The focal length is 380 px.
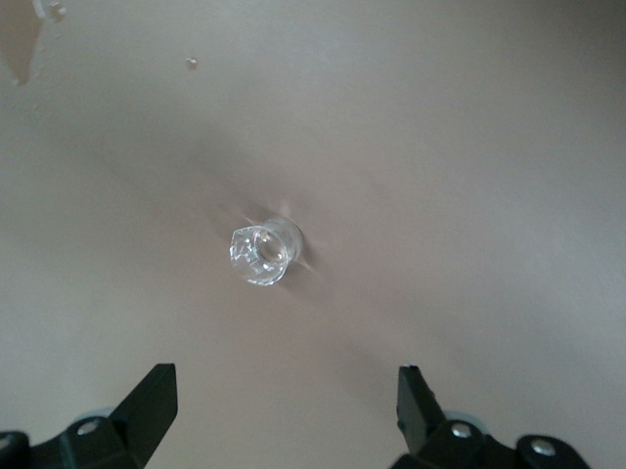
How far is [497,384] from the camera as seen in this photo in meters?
0.345

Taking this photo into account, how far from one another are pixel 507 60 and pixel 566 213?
0.132m

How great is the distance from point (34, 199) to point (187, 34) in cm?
24.6

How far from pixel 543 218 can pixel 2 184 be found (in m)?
0.542

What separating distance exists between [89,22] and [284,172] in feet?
0.773

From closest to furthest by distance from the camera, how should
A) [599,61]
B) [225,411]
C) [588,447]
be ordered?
[599,61]
[588,447]
[225,411]

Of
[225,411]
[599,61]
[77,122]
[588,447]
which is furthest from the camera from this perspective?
[225,411]

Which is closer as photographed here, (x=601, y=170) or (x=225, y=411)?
(x=601, y=170)

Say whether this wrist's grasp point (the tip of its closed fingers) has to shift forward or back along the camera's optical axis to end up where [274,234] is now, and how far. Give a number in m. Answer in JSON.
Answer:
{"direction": "forward", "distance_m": 0.187}

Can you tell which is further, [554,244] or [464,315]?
[464,315]

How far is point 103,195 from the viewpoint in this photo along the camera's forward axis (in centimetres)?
38.8

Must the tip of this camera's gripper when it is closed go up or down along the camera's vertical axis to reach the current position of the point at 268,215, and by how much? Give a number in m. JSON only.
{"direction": "up", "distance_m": 0.079}

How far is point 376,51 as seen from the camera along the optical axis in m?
0.311

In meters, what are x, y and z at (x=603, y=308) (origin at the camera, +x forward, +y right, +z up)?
(0.314, 0.241, -0.061)

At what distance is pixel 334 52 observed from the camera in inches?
12.50

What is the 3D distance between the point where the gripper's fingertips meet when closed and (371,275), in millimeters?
196

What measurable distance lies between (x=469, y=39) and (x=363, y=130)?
0.107 m

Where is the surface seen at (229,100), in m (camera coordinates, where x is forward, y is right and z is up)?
(0.343, -0.078, 0.124)

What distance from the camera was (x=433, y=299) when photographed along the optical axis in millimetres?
341

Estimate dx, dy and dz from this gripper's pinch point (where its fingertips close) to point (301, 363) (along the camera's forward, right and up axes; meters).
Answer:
(0.216, -0.003, -0.069)

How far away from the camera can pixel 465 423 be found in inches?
4.19

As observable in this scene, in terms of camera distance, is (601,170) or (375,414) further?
(375,414)

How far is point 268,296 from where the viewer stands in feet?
1.224

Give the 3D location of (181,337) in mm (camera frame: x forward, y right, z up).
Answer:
(402, -143, -108)

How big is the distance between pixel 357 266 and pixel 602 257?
201 millimetres

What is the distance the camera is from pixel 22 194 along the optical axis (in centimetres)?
40.8

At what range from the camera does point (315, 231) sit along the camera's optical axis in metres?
0.351
